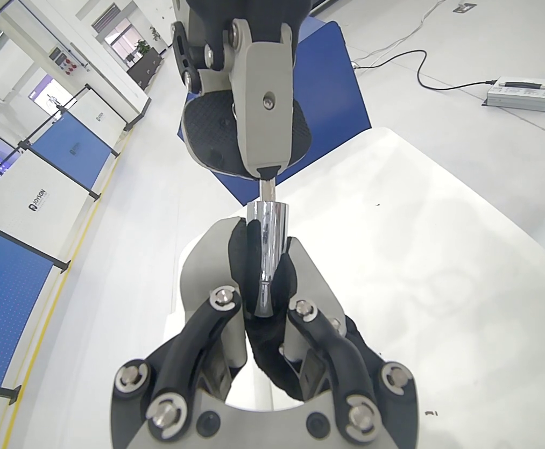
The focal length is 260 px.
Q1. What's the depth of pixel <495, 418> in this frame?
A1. approximately 0.22 metres

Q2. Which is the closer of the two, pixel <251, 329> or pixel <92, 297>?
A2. pixel <251, 329>

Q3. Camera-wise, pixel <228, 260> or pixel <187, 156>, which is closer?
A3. pixel <228, 260>

